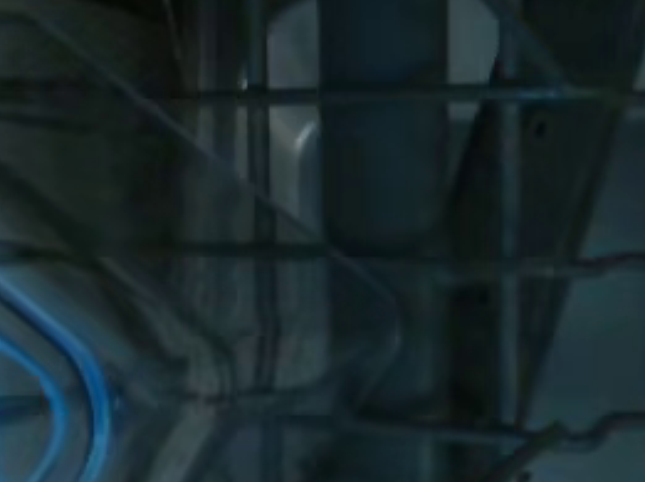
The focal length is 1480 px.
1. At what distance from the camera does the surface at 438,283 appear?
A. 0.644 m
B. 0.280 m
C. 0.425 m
B.
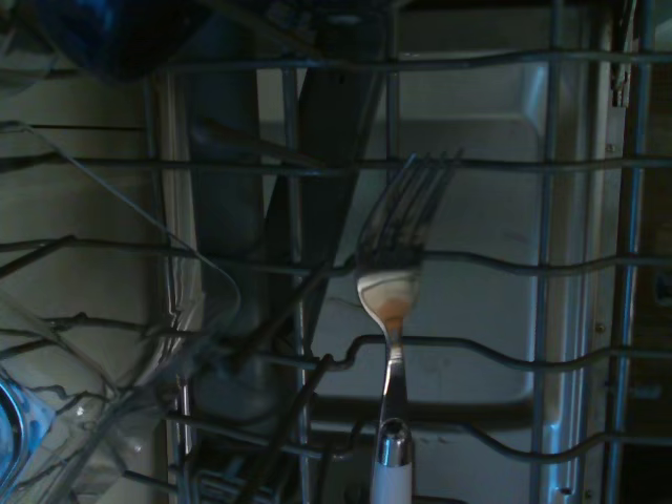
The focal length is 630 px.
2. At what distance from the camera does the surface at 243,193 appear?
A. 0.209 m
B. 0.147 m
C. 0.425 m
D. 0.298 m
A.
